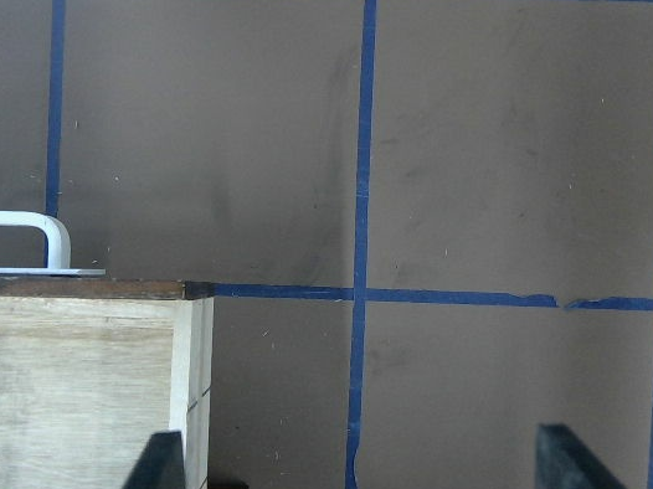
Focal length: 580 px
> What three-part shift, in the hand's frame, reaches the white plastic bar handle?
left by 15.1 cm, up by 3.8 cm, forward by 15.5 cm
